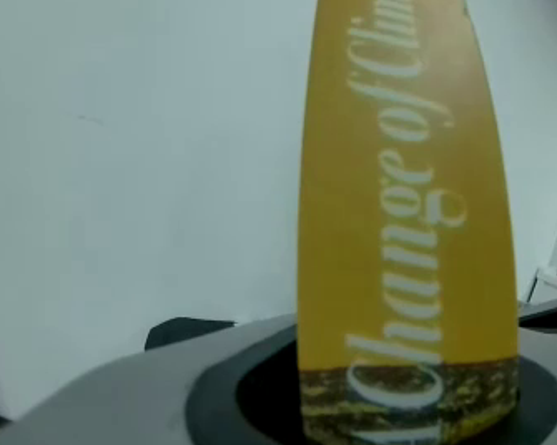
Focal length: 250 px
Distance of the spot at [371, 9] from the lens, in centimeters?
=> 6.7
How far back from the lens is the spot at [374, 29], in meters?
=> 0.065
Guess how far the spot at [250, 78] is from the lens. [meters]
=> 0.476
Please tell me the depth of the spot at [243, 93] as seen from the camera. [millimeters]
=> 484
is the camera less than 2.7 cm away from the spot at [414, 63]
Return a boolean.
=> false
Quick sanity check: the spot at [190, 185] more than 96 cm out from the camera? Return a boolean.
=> false
